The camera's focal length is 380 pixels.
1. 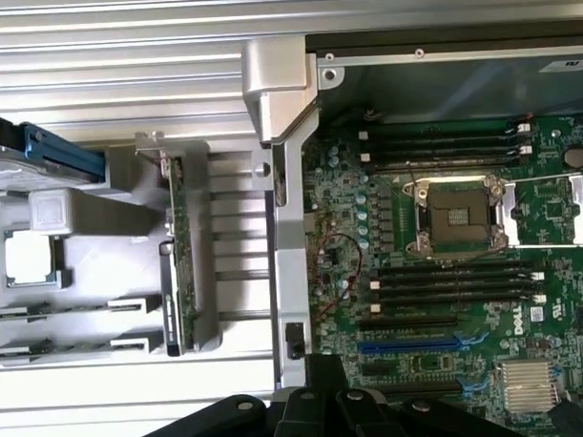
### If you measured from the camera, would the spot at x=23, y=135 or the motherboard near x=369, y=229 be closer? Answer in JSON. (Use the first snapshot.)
{"answer": "spot at x=23, y=135"}

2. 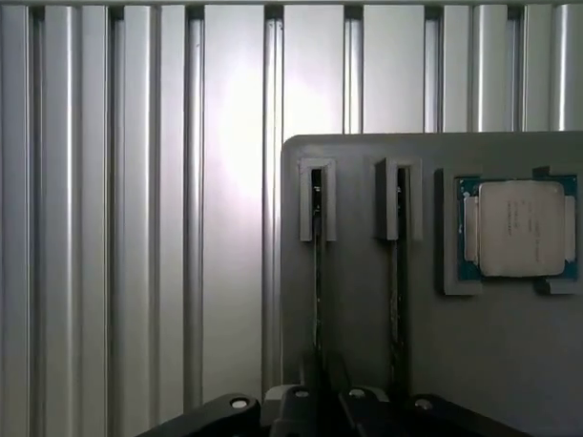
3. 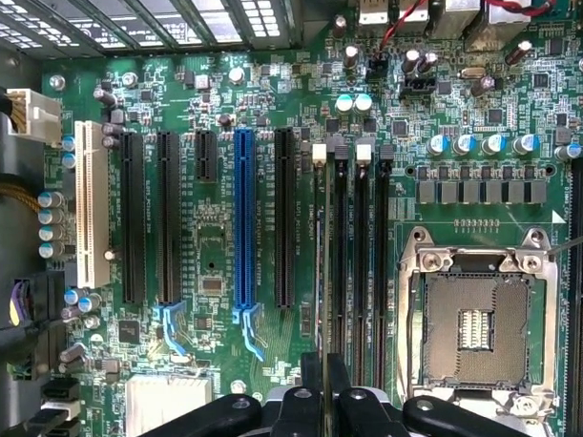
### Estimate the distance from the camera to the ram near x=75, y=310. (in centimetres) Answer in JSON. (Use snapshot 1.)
{"answer_cm": 35.5}

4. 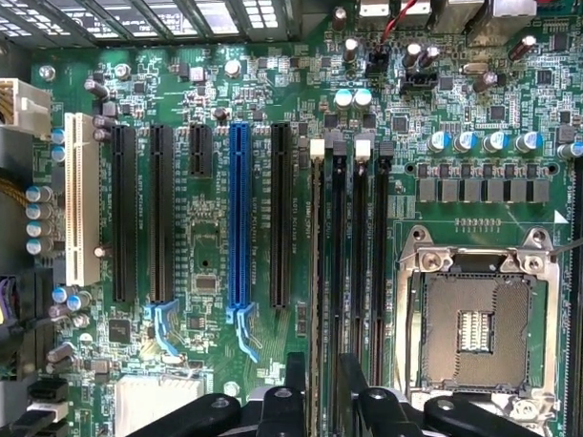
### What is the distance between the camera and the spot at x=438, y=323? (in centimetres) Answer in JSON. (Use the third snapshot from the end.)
{"answer_cm": 17.5}

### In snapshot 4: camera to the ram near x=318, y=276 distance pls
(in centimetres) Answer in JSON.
{"answer_cm": 18.4}

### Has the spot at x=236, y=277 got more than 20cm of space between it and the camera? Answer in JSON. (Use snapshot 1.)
{"answer": true}

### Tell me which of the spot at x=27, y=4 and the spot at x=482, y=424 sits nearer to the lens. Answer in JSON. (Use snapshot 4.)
{"answer": "spot at x=482, y=424"}

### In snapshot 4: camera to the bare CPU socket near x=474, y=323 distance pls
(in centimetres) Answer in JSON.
{"answer_cm": 18.2}

